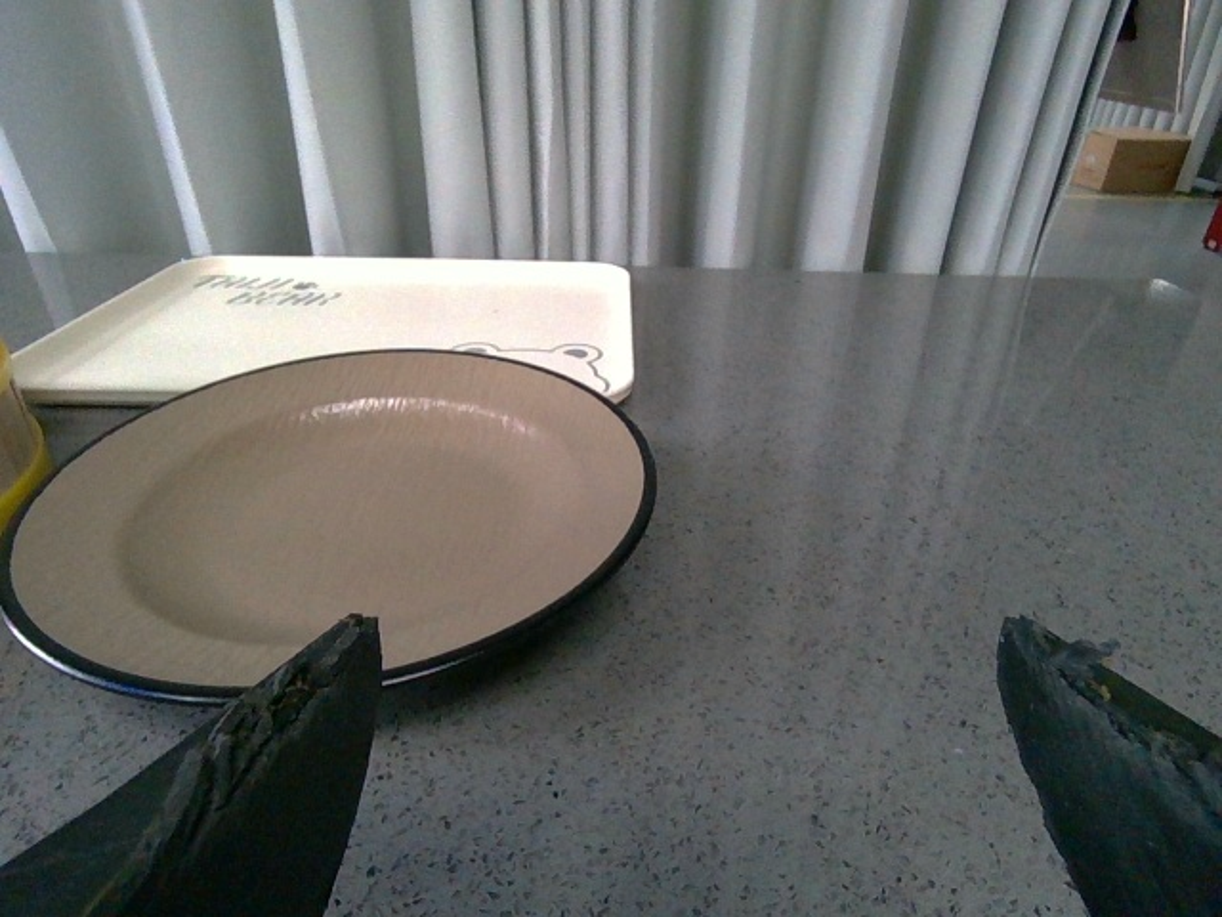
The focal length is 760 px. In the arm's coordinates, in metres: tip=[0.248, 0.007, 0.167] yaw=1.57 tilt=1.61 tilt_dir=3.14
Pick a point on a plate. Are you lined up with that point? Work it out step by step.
Plate: at (327, 505)
Spot straight below the gripper: below the image
Offset right in the image: about -0.130 m
Offset up in the image: about 0.197 m
Image right, in the arm's axes = (cos(yaw), sin(yaw)) = (cos(1.57), sin(1.57)) = (0.001, 1.000)
Image up, in the arm's axes = (-sin(yaw), cos(yaw)) = (-1.000, 0.001)
Move = offset right * image right + offset up * image up = -0.130 * (0.001, 1.000) + 0.197 * (-1.000, 0.001) = (-0.197, -0.130) m
Goal = tip + move = (0.248, 0.007) + (-0.197, -0.130) = (0.051, -0.123) m
Length of the move = sqrt((-0.197)^2 + (-0.130)^2) = 0.236 m
Lined up (within 0.02 m)? 0.236 >= 0.02, so no
